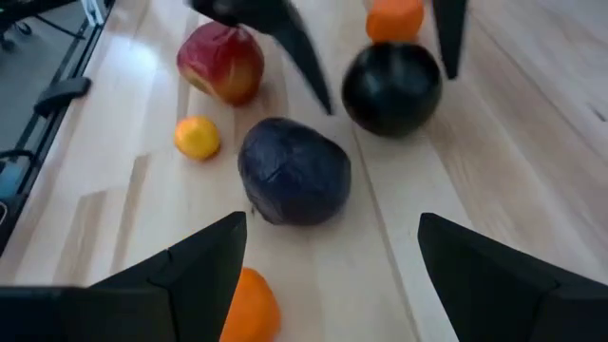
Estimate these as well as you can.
Q1. Please give the three-axis offset from the jaws to the orange fruit at 197,133. A rough figure will do.
A1. left 86 mm; up 6 mm; forward 115 mm

